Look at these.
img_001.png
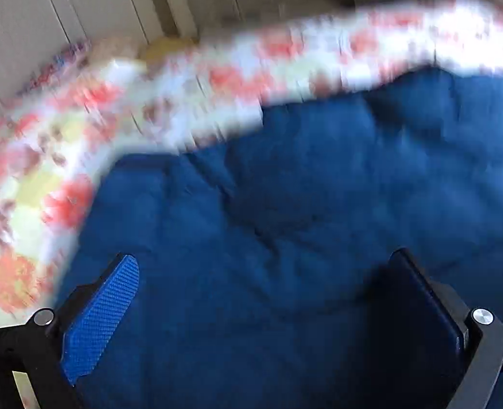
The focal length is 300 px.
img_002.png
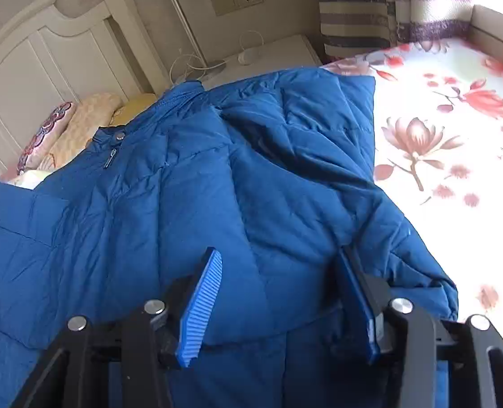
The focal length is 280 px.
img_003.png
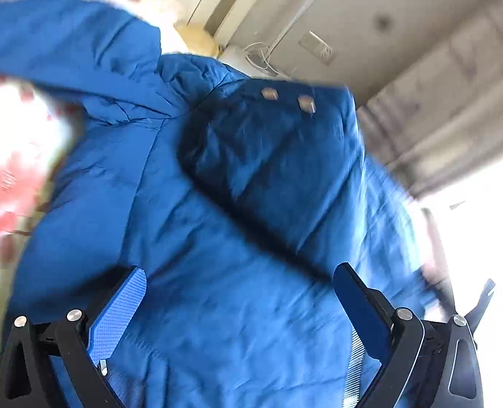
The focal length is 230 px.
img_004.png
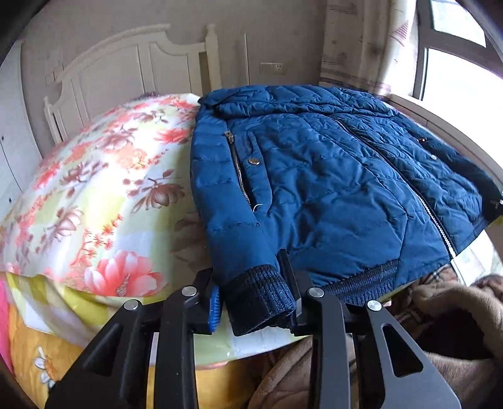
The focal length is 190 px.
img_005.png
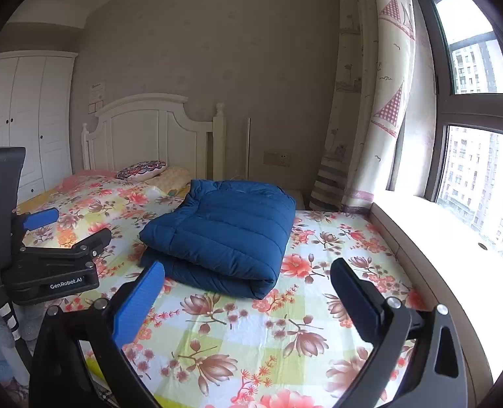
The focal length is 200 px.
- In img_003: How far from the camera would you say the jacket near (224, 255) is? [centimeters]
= 13.0
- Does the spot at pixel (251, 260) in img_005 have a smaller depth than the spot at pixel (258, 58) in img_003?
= yes
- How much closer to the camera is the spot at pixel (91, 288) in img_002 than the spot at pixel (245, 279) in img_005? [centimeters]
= 13.9
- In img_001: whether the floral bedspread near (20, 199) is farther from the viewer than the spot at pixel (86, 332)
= yes
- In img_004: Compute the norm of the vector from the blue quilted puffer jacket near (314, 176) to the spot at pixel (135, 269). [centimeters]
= 18.6
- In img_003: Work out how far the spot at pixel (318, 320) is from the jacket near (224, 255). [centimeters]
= 8.3
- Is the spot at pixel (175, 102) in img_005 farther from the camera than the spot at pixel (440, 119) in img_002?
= yes
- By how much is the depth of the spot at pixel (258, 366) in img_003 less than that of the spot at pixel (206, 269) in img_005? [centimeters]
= 20.0
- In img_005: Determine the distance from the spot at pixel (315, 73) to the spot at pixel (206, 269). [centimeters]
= 127.9
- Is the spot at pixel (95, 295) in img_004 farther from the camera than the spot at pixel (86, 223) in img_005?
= no
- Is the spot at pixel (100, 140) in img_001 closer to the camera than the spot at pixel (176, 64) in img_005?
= yes
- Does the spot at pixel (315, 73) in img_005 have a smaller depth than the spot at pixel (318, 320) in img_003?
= no
